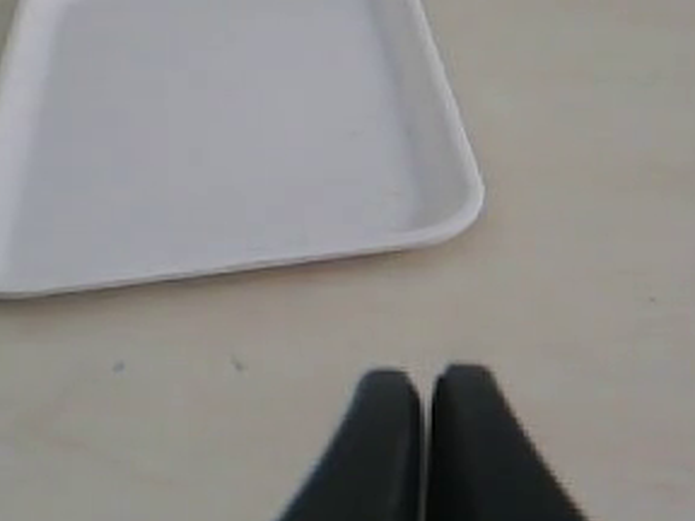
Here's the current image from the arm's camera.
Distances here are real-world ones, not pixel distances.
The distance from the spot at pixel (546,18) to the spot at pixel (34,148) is 248 millimetres.
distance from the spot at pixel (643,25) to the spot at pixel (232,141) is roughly 211 millimetres
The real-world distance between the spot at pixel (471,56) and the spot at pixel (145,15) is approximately 170 millimetres.
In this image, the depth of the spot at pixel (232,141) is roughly 504 millimetres.
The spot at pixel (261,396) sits 390 millimetres from the camera.
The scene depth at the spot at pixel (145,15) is 599 millimetres.
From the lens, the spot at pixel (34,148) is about 510 millimetres away.
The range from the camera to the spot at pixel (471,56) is 549 millimetres.
